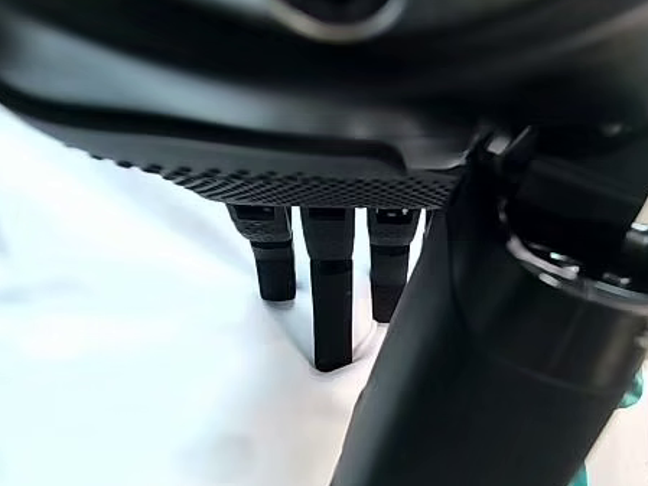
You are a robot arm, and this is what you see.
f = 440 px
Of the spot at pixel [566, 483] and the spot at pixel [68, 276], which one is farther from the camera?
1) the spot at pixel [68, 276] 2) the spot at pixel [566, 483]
1) the spot at pixel [68, 276]
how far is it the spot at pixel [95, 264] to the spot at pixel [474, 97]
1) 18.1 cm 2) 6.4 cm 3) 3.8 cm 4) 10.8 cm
1) 18.1 cm
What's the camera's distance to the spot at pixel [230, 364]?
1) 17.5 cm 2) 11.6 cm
1) 17.5 cm
